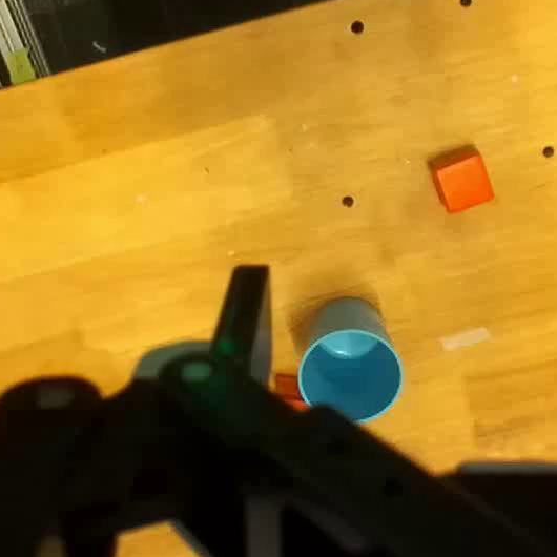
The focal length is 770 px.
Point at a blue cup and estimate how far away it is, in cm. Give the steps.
Location: (353, 375)
Edges: (305, 350), (402, 367)
Apparent size = √((402 - 305)² + (367 - 350)²) = 98 px
Real size ≈ 8.1 cm
Distance from the camera = focal length · real size / apparent size = 770 · 8.1 / 98 = 63.6 cm
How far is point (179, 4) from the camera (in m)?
1.273
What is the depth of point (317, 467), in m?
0.086
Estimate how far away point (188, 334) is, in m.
0.641
